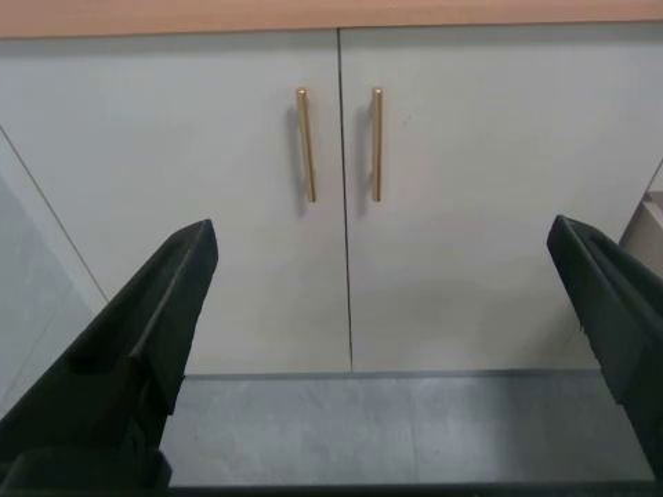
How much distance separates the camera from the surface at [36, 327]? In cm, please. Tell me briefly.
The camera is 65.3 centimeters from the surface at [36, 327].
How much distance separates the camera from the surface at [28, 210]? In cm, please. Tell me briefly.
The camera is 63.0 centimeters from the surface at [28, 210].
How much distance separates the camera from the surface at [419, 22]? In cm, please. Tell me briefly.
The camera is 43.0 centimeters from the surface at [419, 22].
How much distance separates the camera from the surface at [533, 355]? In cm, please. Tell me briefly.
The camera is 84.1 centimeters from the surface at [533, 355].
